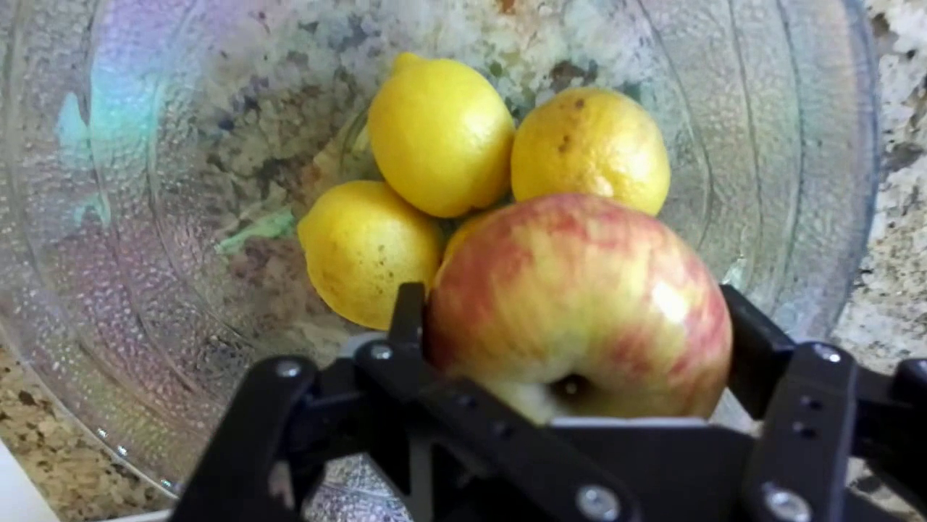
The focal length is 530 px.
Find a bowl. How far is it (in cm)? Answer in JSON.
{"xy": [185, 102], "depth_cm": 25.3}
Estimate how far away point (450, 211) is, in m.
0.217
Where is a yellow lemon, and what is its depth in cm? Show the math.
Position in the image: (439, 118)
Edge pixels: (432, 215), (447, 60)
Size in pixels = √((447 - 432)² + (215 - 60)²) = 156 px
True size ≈ 6.0 cm
Depth = focal length · true size / size in pixels = 530 · 6.0 / 156 = 20.4 cm
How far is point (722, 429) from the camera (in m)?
0.096
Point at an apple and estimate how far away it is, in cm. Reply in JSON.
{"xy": [577, 317], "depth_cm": 11.8}
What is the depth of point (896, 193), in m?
0.257
